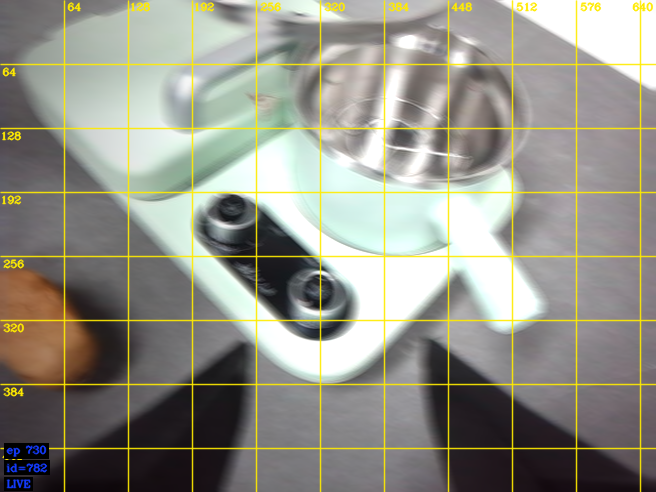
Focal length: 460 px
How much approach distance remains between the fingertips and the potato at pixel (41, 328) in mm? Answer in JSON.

{"result_mm": 151}

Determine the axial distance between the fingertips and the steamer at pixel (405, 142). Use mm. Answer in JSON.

{"result_mm": 267}

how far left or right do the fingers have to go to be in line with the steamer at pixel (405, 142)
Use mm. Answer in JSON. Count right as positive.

{"right_mm": 55}

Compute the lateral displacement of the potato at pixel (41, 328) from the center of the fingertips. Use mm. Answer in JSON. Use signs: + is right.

{"right_mm": -187}

